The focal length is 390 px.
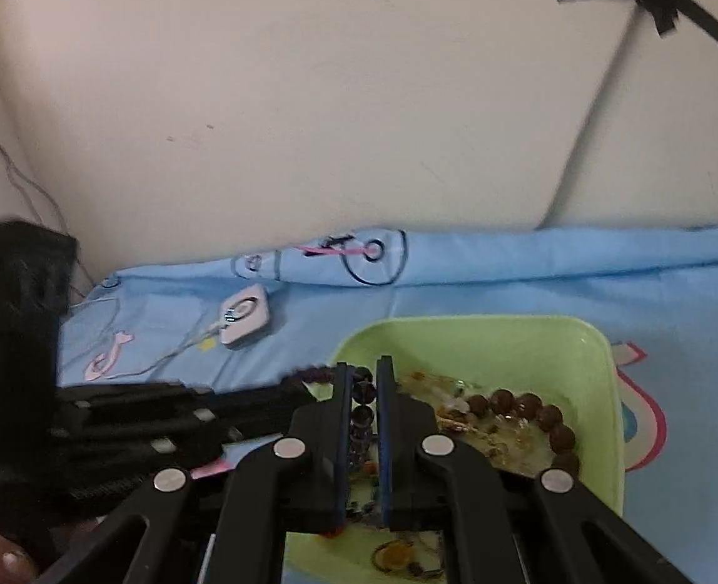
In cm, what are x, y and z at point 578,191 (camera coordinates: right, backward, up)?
(19.5, -29.3, 8.7)

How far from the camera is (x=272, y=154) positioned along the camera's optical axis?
39.1 cm

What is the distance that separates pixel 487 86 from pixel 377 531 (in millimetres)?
329

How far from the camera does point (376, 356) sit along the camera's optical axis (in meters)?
0.267

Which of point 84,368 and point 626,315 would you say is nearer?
point 626,315

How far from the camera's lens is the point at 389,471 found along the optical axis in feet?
0.247

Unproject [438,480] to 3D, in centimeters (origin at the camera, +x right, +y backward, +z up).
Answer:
(1.7, -7.4, -4.0)

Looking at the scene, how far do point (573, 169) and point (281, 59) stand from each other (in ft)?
0.945

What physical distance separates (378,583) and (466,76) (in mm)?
345

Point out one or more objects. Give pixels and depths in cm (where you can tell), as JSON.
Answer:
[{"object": "light green tray", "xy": [605, 415], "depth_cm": 15.9}, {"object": "brown bead bracelet", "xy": [536, 412]}]

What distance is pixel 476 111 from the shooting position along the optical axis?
11.38 inches

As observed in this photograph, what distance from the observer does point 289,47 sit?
306mm

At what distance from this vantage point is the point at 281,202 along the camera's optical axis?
0.427 meters

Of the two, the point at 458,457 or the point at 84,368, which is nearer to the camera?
the point at 458,457

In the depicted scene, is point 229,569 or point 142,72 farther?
point 142,72

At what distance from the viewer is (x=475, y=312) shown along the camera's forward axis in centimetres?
31.7

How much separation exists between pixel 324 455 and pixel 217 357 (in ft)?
1.115

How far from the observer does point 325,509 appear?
0.068 metres
